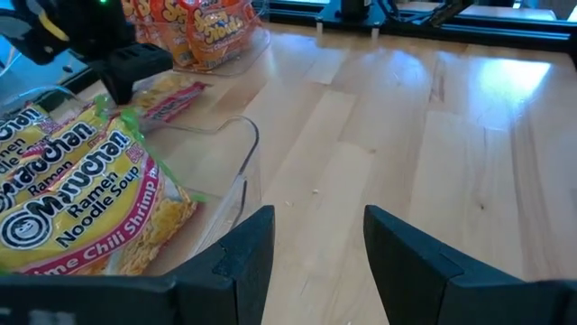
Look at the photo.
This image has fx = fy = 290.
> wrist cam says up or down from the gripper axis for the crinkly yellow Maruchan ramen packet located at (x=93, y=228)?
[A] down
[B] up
[A]
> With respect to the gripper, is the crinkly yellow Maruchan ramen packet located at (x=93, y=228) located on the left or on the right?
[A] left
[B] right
[A]
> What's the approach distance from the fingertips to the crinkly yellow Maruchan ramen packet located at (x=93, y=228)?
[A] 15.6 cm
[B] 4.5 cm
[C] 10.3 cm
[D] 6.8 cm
[D]
